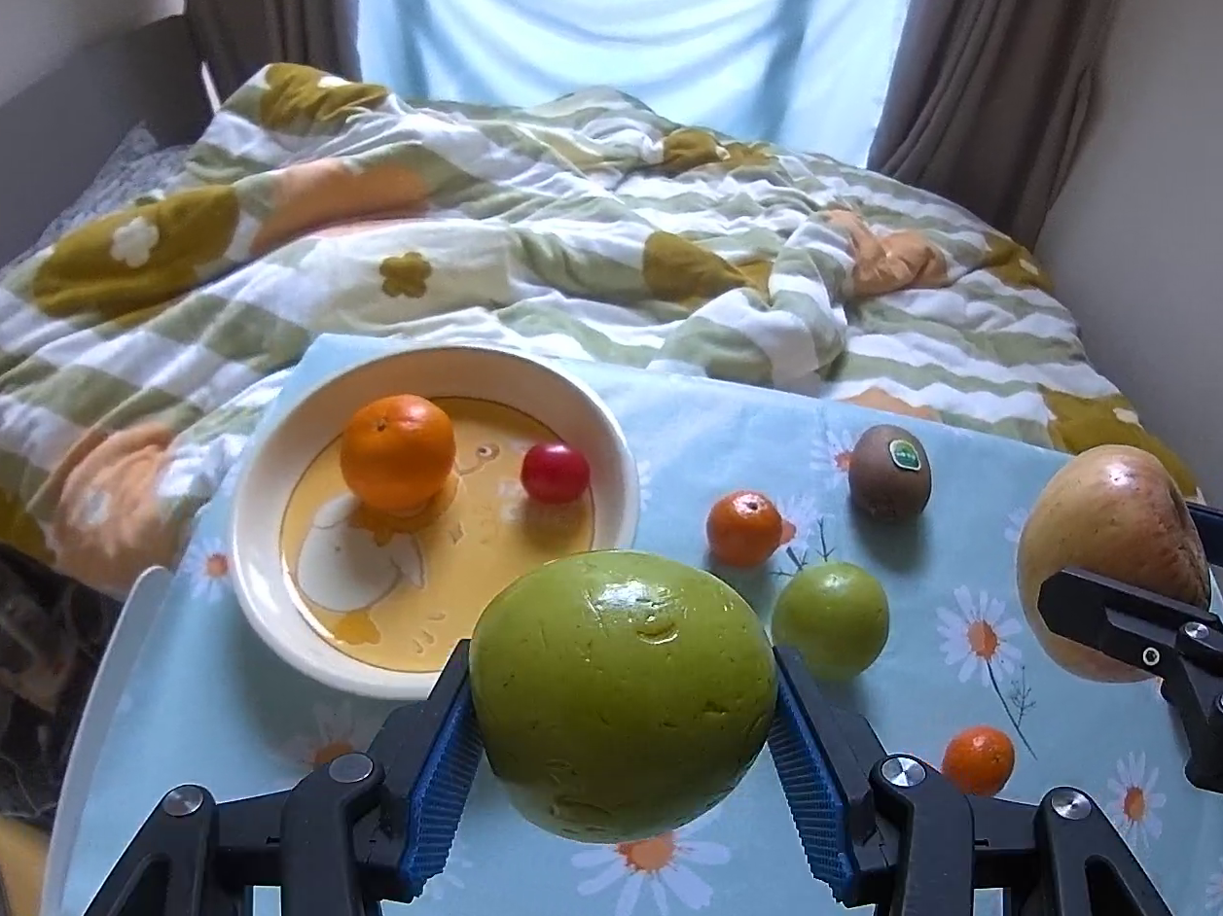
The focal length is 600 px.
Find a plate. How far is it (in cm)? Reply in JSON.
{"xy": [269, 510], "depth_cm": 26.9}
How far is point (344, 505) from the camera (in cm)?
28.8
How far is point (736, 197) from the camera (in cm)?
90.8
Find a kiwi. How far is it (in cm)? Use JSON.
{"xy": [888, 472], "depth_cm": 30.2}
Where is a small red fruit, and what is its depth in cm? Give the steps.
Location: (556, 472)
Opposite edges: (521, 474), (590, 474)
Span in the image = 590 − 521 = 69 px
True span ≈ 3.3 cm
Distance = focal length × true span ÷ span in the image = 600 × 3.3 ÷ 69 = 28.7 cm
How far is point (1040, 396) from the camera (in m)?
0.625
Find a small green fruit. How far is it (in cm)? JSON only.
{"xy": [830, 619], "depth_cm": 23.4}
